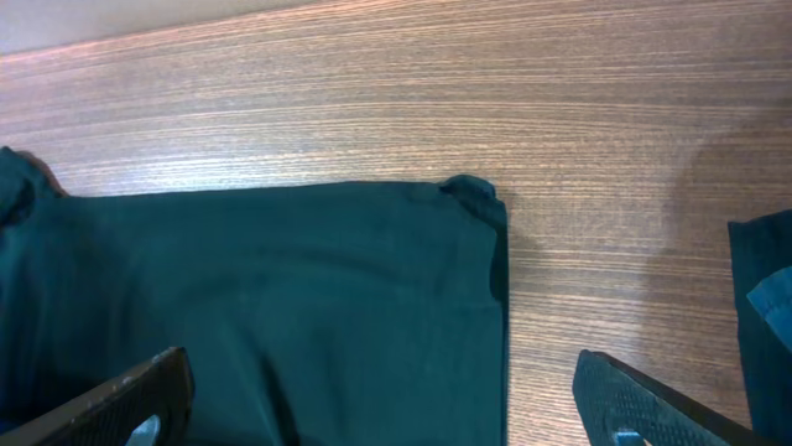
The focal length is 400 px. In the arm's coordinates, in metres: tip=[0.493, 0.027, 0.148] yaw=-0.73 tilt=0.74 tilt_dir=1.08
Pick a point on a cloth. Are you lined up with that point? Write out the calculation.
Cloth: pixel (326, 289)
Where the gripper would land if lowered straight down: (447, 352)
Error right in the picture: about -0.080 m
Error up in the picture: about 0.040 m
Picture right, in the arm's axes = (cos(yaw), sin(yaw)) = (cos(-0.73), sin(-0.73)) = (0.745, -0.667)
Picture up, in the arm's axes = (-sin(yaw), cos(yaw)) = (0.667, 0.745)
Move = error right * picture right + error up * picture up = -0.080 * (0.745, -0.667) + 0.040 * (0.667, 0.745) = (-0.033, 0.083) m
New position = tip + move = (0.493, 0.027) + (-0.033, 0.083) = (0.460, 0.110) m
Distance to move = sqrt((-0.033)^2 + 0.083^2) = 0.089 m
Lined up (within 0.02 m)? 0.089 >= 0.02, so no
